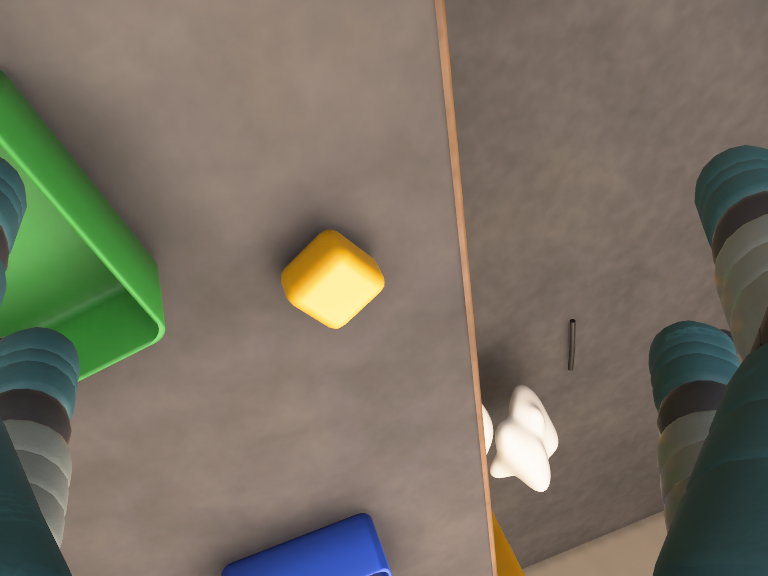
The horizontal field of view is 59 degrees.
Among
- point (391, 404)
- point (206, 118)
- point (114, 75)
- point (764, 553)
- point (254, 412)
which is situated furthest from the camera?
point (391, 404)

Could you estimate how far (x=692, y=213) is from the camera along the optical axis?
5.756 feet

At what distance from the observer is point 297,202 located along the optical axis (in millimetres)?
365

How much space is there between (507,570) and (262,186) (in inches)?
42.47

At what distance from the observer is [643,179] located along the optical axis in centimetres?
162.5

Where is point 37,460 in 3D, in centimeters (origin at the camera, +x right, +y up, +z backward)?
(-5.4, -2.7, -10.6)

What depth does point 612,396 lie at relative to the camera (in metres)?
2.16

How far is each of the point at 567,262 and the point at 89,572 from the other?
4.669ft

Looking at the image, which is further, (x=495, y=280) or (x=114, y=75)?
(x=495, y=280)

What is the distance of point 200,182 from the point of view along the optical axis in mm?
340

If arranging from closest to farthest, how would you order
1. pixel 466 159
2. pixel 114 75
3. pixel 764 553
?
pixel 764 553 < pixel 114 75 < pixel 466 159

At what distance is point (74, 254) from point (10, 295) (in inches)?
1.55

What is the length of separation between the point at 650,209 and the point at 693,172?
132 mm

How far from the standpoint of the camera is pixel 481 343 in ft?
5.91

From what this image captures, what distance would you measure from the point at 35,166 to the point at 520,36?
1.19 meters

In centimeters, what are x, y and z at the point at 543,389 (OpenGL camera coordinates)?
(47.7, -30.3, -202.0)

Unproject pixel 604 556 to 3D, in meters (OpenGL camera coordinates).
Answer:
(0.885, -1.078, -2.714)

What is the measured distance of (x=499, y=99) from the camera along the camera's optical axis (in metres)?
1.36

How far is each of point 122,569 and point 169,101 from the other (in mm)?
372

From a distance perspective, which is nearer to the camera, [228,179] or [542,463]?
[228,179]

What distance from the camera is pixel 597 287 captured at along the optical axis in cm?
181.4

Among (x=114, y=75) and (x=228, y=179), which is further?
(x=228, y=179)

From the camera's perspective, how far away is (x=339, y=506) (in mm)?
550
